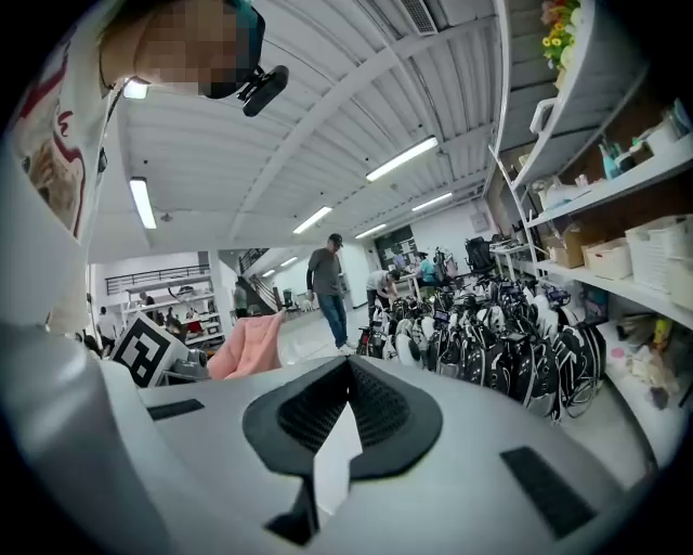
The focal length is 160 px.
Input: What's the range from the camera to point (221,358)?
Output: 104.7 cm.
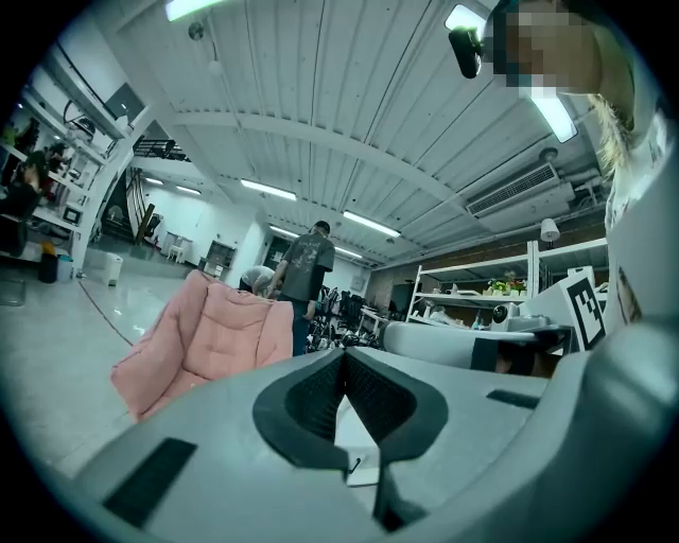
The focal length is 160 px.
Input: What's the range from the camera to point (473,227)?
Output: 257.4 cm.
